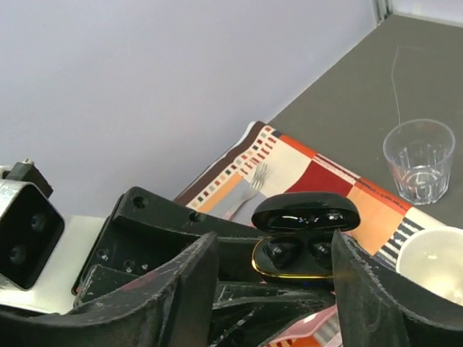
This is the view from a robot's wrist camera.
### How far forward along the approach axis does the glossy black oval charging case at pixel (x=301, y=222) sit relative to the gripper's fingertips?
About 1.8 cm

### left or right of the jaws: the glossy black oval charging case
Right

